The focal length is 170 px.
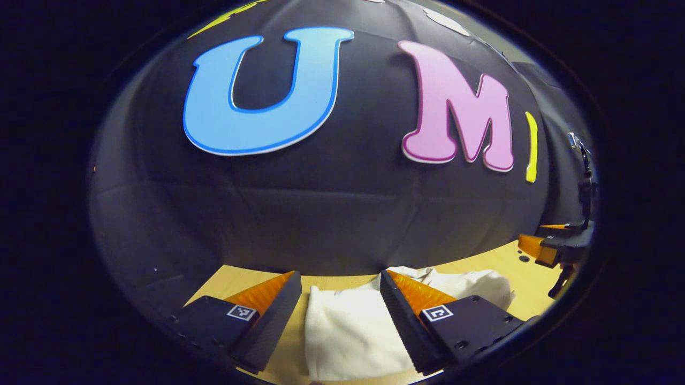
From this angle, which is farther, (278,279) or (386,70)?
(386,70)

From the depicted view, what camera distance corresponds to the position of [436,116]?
9.31 inches

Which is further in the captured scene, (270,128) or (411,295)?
(270,128)

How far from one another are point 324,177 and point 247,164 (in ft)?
0.469

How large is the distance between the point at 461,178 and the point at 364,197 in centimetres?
21.8

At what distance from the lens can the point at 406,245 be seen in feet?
1.211

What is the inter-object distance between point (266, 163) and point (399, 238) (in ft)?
1.064

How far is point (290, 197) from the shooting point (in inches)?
12.12

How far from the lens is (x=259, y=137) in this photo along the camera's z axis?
23.3 cm

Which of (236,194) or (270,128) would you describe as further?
(236,194)

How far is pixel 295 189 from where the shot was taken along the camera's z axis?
0.986 ft

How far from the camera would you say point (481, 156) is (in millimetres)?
268

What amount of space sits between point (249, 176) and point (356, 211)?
0.716ft

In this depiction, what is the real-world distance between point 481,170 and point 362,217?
0.298 m

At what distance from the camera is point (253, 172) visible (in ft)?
0.913

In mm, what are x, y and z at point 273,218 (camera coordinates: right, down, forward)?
(-140, 52, 326)

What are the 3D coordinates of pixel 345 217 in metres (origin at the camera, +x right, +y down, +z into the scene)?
(0.007, 0.048, 0.332)

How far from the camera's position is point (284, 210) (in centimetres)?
32.0

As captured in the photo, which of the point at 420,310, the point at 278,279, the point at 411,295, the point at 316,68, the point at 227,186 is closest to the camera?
the point at 420,310

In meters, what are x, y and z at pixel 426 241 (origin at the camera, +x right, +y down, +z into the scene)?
(0.205, 0.128, 0.369)

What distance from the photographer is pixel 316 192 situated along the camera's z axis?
1.008ft

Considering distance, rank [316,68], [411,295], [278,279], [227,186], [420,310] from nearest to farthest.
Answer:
[420,310], [411,295], [278,279], [316,68], [227,186]

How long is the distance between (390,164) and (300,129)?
0.166m
